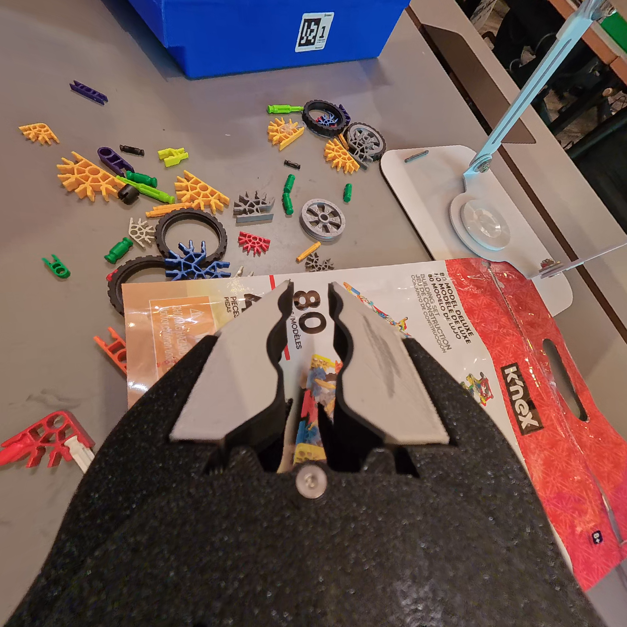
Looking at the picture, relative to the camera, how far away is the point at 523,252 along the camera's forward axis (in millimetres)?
289

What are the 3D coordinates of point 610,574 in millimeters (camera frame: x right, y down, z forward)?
(216, 190, 191)

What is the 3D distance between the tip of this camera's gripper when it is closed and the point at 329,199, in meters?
0.12

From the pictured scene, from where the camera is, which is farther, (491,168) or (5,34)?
(491,168)

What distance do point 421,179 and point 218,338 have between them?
28.5 centimetres

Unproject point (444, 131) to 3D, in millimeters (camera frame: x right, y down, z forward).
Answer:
(167, -233, 337)

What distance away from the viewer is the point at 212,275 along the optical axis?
169mm

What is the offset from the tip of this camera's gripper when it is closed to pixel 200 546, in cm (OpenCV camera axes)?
(-1.9, 5.3, -10.9)

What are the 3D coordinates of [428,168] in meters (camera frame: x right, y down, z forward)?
(0.129, -0.161, 0.293)

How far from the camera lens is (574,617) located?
0.128 ft

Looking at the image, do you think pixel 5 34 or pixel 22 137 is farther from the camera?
pixel 5 34

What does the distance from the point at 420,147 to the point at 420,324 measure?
22.9cm

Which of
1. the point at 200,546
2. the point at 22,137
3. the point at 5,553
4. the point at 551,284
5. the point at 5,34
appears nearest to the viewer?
the point at 200,546

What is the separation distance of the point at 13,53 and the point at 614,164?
153.5 cm

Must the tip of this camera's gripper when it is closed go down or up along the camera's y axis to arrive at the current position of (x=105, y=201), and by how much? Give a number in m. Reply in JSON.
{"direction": "up", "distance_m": 0.059}

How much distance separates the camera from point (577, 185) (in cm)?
40.4

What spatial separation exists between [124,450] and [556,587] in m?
0.09

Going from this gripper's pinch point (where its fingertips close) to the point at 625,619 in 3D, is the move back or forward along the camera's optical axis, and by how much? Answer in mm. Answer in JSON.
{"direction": "forward", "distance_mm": 30}

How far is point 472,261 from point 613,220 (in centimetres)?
34.5

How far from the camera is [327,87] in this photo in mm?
293

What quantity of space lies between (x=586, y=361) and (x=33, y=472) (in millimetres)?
430

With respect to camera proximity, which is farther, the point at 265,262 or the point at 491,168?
the point at 491,168

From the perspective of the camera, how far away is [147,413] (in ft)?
0.22

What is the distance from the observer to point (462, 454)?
2.37 inches

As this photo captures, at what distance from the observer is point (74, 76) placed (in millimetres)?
198

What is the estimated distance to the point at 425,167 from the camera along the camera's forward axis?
29.2cm

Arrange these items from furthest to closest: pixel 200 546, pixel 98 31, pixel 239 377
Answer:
1. pixel 98 31
2. pixel 239 377
3. pixel 200 546
